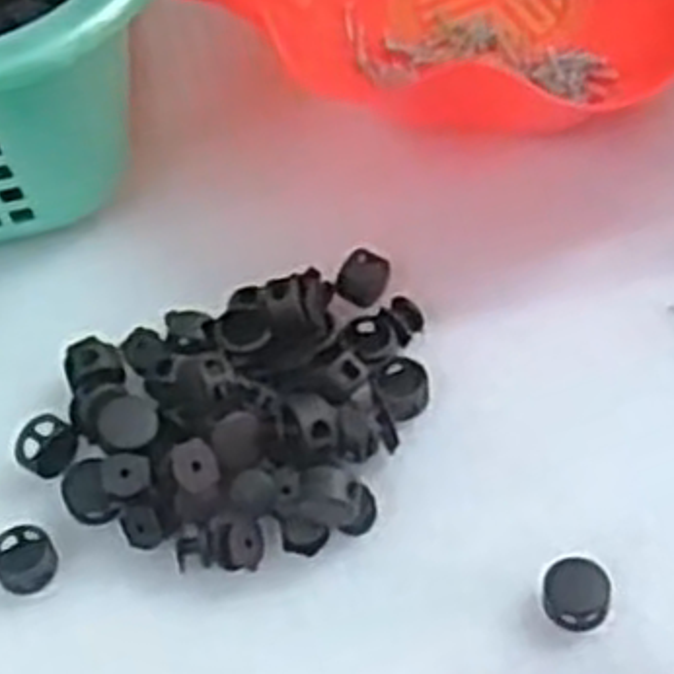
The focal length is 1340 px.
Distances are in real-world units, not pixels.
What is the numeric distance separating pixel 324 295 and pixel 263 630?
4.25 inches

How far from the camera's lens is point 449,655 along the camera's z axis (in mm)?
353

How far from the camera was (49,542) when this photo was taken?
37.3cm

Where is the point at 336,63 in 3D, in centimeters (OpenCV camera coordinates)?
(0.0, -9.9, 48.1)

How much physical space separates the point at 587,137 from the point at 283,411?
15.1 centimetres

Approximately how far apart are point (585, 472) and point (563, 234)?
0.085 m

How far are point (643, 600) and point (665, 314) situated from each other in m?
0.095

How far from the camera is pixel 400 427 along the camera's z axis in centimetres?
39.0

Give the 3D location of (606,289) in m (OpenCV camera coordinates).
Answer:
(0.083, -0.015, 0.415)

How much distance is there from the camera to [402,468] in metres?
0.382

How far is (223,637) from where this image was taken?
359 mm

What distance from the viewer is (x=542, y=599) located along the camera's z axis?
0.354m

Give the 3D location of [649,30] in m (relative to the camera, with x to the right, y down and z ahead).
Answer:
(0.111, -0.109, 0.473)

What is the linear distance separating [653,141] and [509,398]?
0.373 ft

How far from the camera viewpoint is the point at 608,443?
0.385 meters

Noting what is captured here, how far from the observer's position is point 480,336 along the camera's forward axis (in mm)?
406

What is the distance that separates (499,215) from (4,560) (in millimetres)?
185

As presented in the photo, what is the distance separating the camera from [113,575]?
1.214 feet
